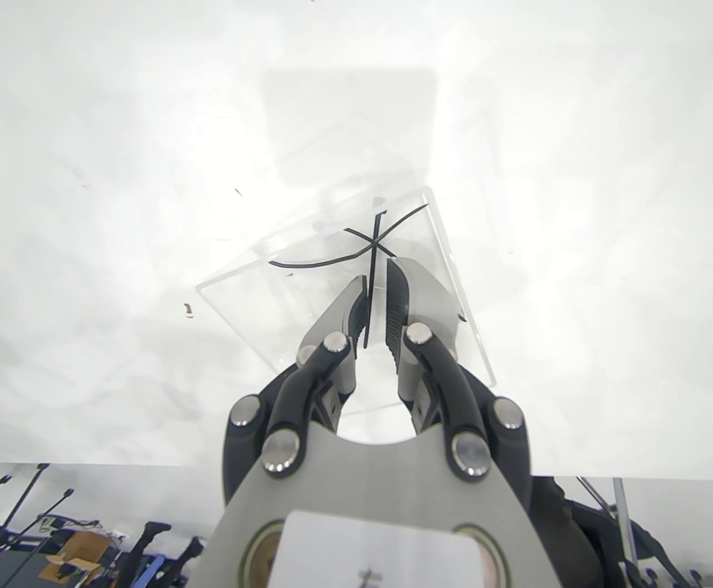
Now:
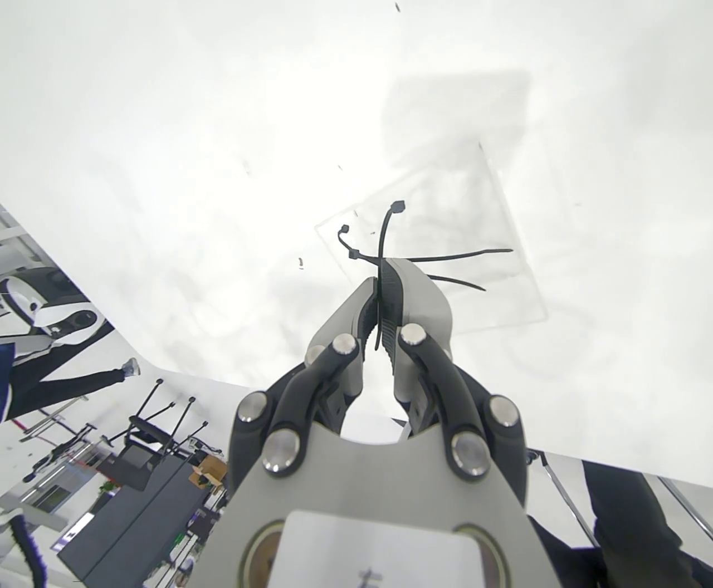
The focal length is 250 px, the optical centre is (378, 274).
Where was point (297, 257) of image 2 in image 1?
[182, 303]
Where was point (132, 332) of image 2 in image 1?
out of view
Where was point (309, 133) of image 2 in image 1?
[192, 144]
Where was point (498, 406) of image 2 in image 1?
on the gripper
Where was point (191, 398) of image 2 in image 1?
[42, 465]
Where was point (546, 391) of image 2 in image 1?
hidden
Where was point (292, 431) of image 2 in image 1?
on the gripper
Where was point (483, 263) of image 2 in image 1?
hidden
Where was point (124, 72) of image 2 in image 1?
out of view
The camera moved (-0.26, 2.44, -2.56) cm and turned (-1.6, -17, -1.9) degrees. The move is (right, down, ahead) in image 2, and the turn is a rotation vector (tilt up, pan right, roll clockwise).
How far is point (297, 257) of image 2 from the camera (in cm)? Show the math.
In image 1: (182, 303)
Lens distortion: small
Corrected for the turn = (182, 303) rotated by (1.6, 17, 1.9) degrees = (281, 288)
Shift in y = 288 − 257 = 31 px
Pixels from centre = 288 − 274 = 14 px
Depth = (focal length × move down − pixels from centre × move ahead) ÷ shift = (250 × 2.44 − 14 × (-2.56)) ÷ 31 = (610 − (-35.84)) ÷ 31 = 645.84 ÷ 31 = 20.8 cm
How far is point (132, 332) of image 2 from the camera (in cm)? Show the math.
In image 1: out of view, so can't triangulate
Depth ≈ 44.0 cm
